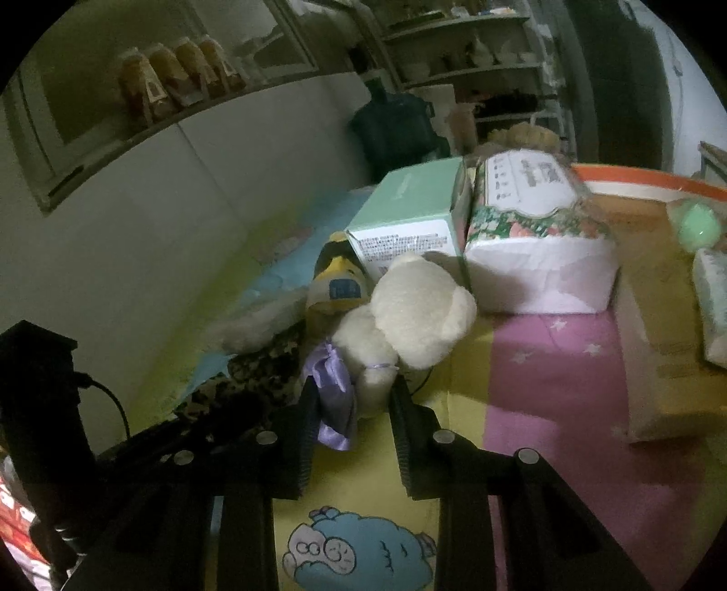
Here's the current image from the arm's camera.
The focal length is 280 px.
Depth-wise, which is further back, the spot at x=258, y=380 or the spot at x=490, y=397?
The spot at x=258, y=380
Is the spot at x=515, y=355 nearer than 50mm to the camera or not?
No
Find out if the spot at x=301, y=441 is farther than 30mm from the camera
Yes
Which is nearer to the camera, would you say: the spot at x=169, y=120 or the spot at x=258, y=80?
The spot at x=169, y=120
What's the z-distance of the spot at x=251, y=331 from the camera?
165mm
